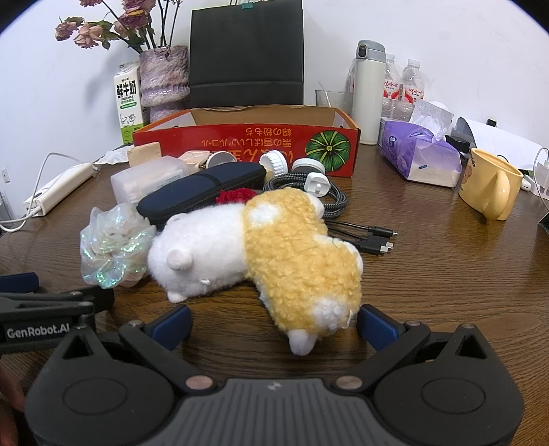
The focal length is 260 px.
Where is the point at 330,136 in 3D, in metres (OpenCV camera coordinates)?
(0.069, -0.138, 0.295)

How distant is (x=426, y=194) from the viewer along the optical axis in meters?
0.305

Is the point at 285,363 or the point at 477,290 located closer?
the point at 285,363

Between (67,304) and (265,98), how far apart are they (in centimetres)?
51.4

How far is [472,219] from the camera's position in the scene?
258mm

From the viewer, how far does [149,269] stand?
151 mm

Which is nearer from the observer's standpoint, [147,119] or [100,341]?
[100,341]

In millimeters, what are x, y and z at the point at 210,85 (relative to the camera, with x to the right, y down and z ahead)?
(-142, -352, 463)

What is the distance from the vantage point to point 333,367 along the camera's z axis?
0.422 feet

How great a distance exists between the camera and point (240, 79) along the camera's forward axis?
452mm

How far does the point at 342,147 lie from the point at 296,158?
0.063 m

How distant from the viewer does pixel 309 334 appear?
0.116m

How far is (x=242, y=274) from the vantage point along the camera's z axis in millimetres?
150

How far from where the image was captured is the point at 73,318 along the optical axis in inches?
4.03

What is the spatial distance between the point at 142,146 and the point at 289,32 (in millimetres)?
376

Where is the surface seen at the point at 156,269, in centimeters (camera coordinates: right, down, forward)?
(-7.3, 1.4, 14.4)

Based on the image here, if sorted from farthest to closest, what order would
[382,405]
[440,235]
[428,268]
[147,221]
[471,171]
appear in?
1. [471,171]
2. [440,235]
3. [428,268]
4. [147,221]
5. [382,405]

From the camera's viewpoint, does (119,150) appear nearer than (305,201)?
No

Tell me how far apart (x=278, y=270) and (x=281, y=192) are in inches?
1.98

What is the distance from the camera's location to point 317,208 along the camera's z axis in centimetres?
14.4

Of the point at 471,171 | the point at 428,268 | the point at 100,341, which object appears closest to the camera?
the point at 100,341

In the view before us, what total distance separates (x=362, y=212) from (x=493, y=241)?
17.5 cm

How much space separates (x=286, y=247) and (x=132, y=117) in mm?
650
